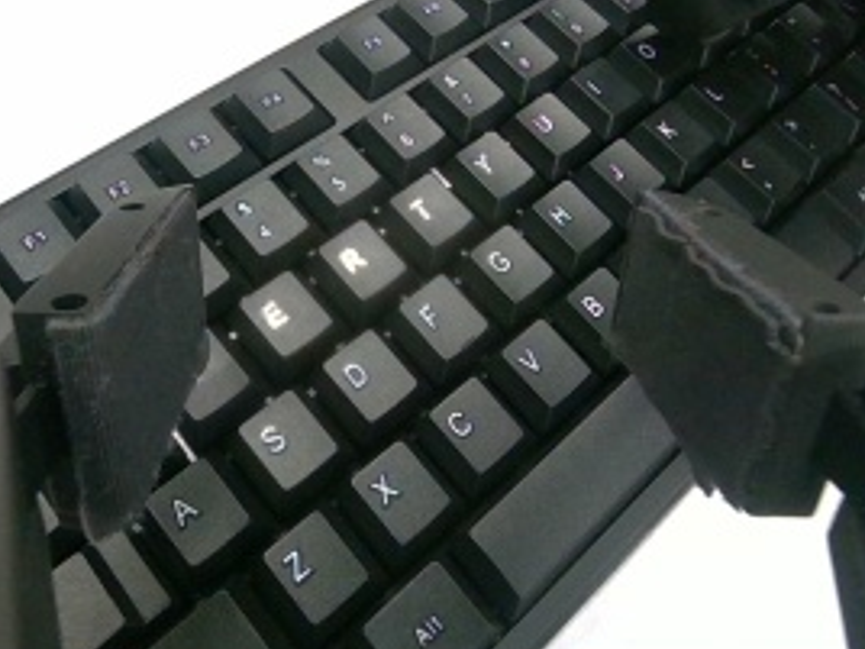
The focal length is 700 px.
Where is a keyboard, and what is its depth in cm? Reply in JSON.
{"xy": [417, 163], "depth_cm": 15.0}
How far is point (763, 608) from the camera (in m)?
0.135
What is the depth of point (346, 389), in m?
0.127
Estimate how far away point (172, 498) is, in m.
0.116
